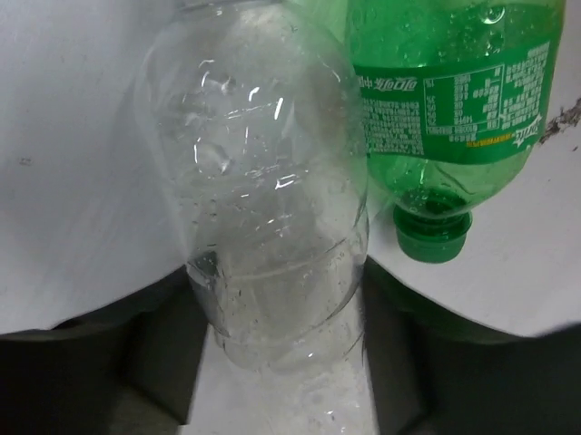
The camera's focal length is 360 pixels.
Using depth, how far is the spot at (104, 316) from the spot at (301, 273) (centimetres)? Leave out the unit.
7.8

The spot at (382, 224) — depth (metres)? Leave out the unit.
0.171

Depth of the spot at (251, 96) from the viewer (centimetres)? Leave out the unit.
11.8

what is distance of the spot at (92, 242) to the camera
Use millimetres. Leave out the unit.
137

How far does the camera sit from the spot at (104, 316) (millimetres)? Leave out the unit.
80

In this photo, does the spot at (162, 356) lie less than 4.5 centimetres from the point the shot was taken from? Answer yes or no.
no

